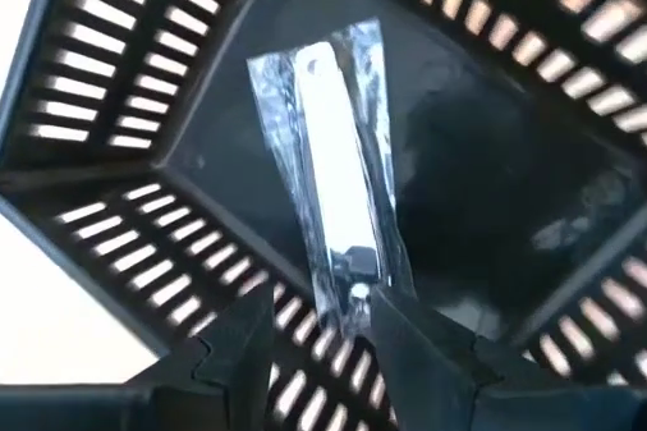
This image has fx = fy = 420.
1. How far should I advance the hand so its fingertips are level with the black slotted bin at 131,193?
1.2 inches.
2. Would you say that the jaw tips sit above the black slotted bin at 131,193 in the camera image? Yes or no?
No.
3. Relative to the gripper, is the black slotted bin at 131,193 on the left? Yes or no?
Yes.
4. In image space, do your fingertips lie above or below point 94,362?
Above.
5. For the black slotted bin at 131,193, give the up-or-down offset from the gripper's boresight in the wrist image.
Up: 0.9 inches.
